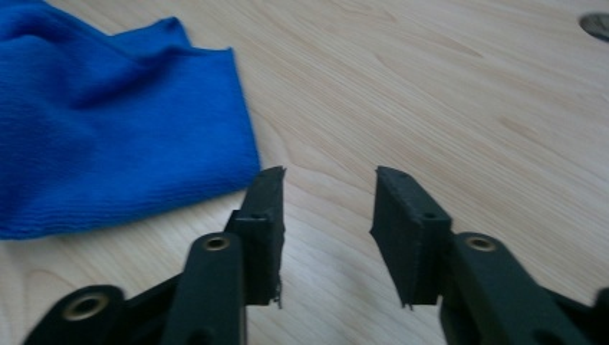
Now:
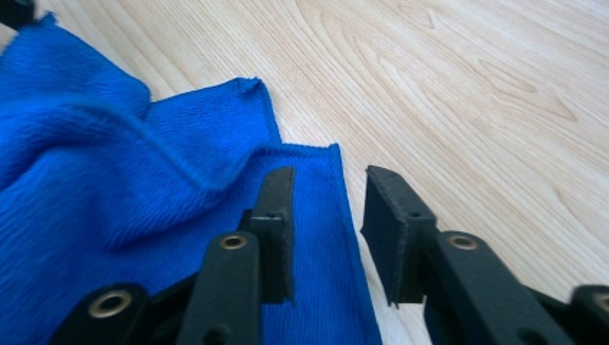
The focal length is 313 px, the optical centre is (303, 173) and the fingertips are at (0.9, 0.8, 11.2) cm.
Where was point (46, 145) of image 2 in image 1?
[26, 31]
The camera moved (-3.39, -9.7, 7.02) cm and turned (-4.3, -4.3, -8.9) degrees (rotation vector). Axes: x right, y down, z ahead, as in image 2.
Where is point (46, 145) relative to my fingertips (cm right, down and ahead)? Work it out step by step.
In image 1: (26, 31)
Lens distortion: small
Without the rotation = (26, 31) rotated by (4.3, 4.3, 8.9) degrees = (81, -28)
Disparity in y = -28 - 145 = -173 px
Pixels from centre = -28 - 173 = -201 px
Depth = (focal length · move down - pixels from centre · move ahead) / disparity = (313 · (-9.7) - (-201) · 7.02) / (-173) = (-3036.1 - (-1411.02)) / (-173) = -1625.08 / (-173) = 9.4 cm
Right of the camera = (x - centre x) · depth / focal length = (46 - 303) · 9.4 / 313 = -7.7 cm
Down from the camera = (y - centre y) · depth / focal length = (145 - 173) · 9.4 / 313 = -0.8 cm
From the fingertips = (right, down, depth) - fingertips = (-7.7, -0.8, 9.4) - (0.9, 0.8, 11.2) = (-8.6, -1.6, -1.8) cm
Would the fingertips close on that exact spot? no
